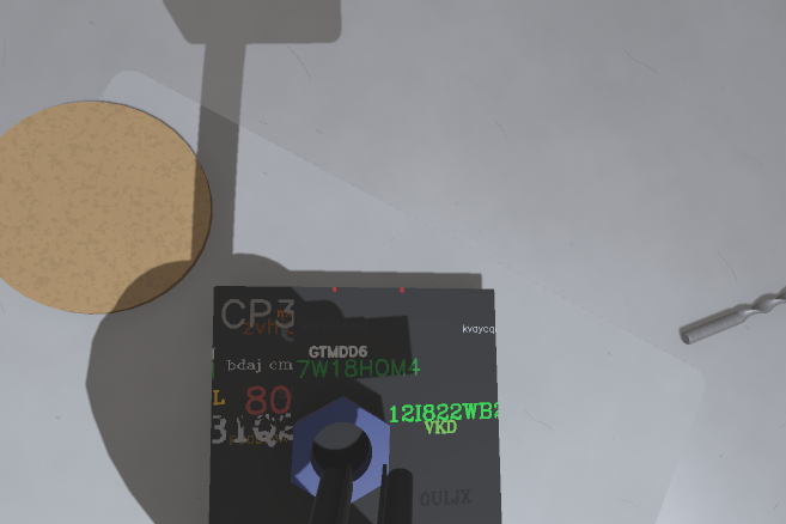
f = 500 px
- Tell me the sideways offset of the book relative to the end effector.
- right by 2.2 cm
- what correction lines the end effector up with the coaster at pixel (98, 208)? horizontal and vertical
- left by 13.0 cm, up by 5.1 cm
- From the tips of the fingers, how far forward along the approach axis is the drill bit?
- 13.5 cm
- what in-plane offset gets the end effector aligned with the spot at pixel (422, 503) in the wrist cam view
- right by 1.6 cm, down by 6.7 cm
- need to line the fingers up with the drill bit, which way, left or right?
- right
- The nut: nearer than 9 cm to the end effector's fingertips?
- yes
